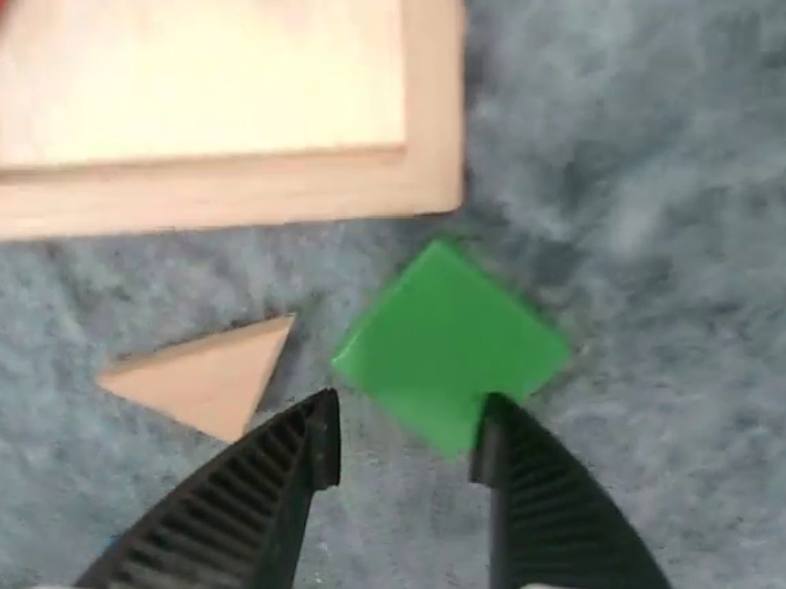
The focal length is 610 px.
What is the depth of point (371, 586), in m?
0.167
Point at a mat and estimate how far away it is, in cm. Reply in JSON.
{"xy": [697, 193], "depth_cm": 11.7}
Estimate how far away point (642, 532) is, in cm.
15.6
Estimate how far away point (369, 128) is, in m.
0.113
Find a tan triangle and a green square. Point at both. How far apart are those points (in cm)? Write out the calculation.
Tan triangle: at (204, 376), depth ≈ 12.8 cm
Green square: at (451, 345), depth ≈ 12.3 cm
Difference in the image plane ≈ 5.2 cm
Depth difference = 12.8 - 12.3 = 0.5 cm
Distance = √(difference in the image plane² + depth difference²) = √(5.2² + 0.5²) = 5.2 cm
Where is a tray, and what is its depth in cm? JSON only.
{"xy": [435, 111], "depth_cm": 10.5}
